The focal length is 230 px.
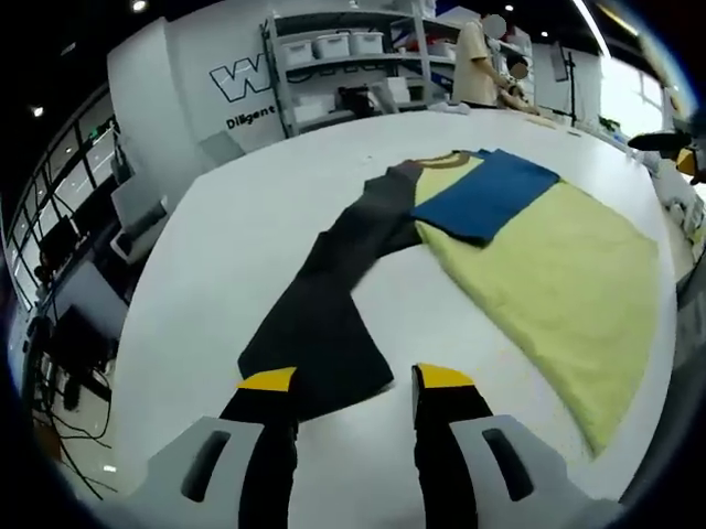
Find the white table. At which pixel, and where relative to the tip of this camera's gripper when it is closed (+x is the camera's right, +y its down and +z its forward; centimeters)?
(221, 243), offset (-18.9, -8.1, 16.2)

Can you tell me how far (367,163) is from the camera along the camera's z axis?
0.409 meters

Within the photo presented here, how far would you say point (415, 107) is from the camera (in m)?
2.127

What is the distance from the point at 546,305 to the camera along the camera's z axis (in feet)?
0.448

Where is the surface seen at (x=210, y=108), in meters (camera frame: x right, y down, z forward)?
(-1.485, -1.568, 1.600)

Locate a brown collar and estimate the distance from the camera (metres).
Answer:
(447, 162), 0.360 metres

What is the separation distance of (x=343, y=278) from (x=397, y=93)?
2539mm

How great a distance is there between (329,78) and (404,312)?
2.821 m

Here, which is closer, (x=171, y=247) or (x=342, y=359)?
(x=342, y=359)

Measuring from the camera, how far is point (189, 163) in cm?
160.1

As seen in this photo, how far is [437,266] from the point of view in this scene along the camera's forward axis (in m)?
0.191

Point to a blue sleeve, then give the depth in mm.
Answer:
(485, 193), 262 mm

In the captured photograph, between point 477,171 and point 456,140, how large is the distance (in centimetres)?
23.5

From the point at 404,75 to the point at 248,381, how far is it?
10.877 ft

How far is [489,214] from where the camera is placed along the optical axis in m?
0.226

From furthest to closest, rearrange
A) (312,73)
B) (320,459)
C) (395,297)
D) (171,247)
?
(312,73)
(171,247)
(395,297)
(320,459)

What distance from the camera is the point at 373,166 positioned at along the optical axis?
15.36 inches

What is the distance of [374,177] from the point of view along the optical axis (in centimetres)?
33.7

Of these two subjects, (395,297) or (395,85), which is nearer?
(395,297)

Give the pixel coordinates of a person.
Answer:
(477, 66)

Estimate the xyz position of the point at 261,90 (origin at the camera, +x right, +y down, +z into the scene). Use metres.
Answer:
(-0.997, -1.804, 1.779)
